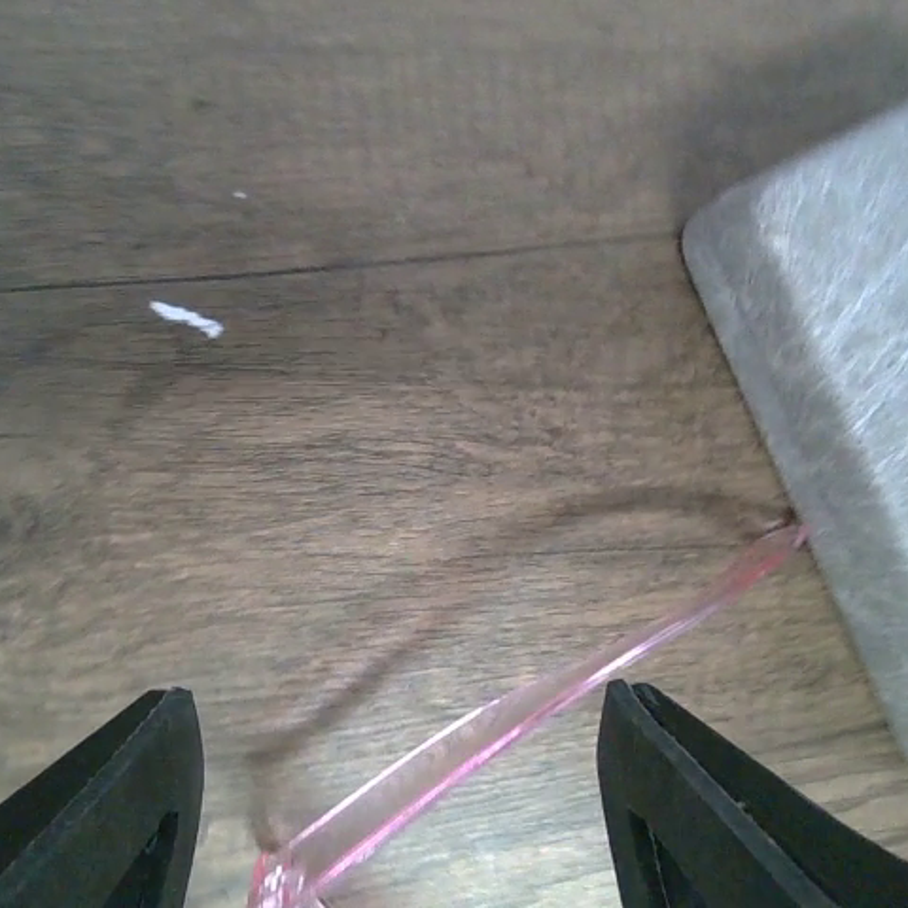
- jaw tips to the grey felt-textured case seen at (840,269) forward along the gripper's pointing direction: 7 cm
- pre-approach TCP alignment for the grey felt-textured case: Right by 9 cm and up by 5 cm
